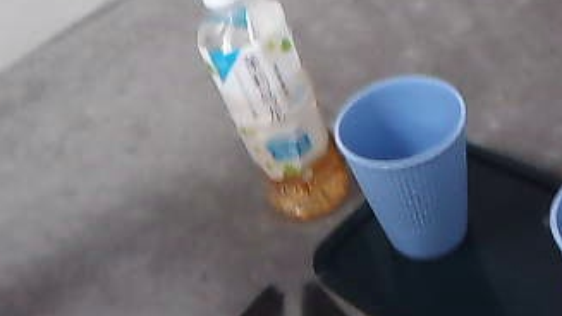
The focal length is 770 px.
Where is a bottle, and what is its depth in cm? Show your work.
Location: (246, 42)
Edge pixels: (226, 104), (305, 72)
Apparent size = √((305 − 226)² + (104 − 72)²) = 85 px
Real size ≈ 5.9 cm
Depth = focal length × real size ÷ apparent size = 770 × 5.9 ÷ 85 = 53.4 cm
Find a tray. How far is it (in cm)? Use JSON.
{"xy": [490, 311], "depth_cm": 48.3}
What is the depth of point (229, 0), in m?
0.489
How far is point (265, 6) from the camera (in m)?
0.502
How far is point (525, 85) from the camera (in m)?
0.629
